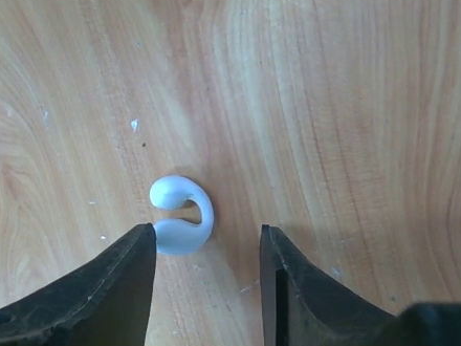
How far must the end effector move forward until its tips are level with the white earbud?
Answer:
0.7 cm.
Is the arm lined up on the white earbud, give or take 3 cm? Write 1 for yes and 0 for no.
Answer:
1
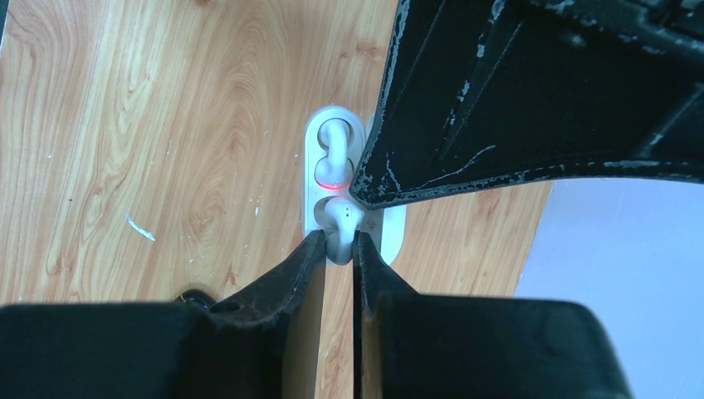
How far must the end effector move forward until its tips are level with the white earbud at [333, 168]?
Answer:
1.4 cm.
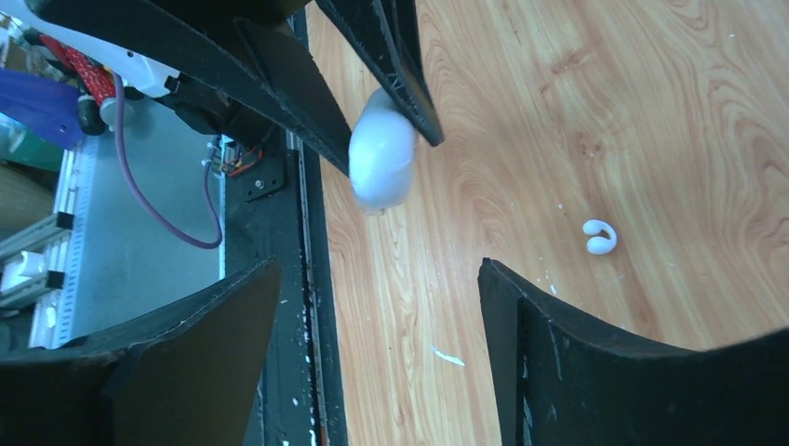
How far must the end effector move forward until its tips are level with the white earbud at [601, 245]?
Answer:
9.9 cm.
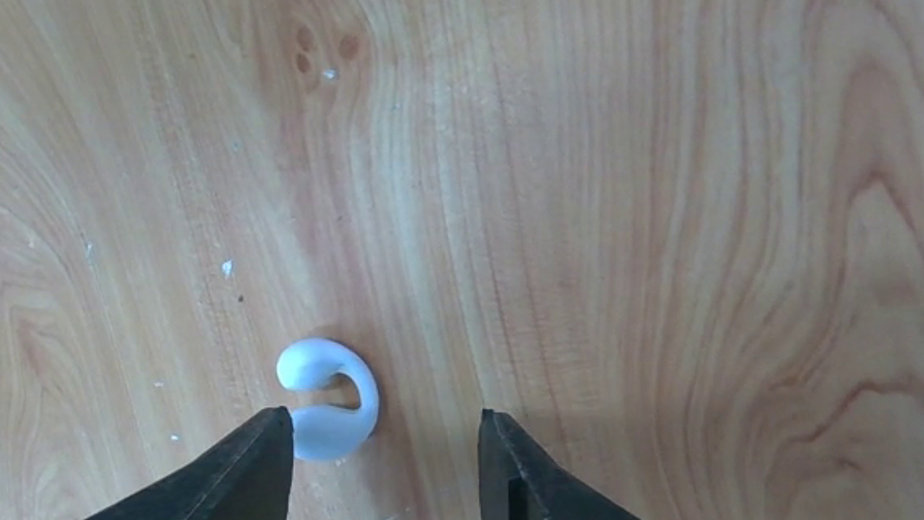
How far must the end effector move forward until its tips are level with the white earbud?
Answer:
0.8 cm.
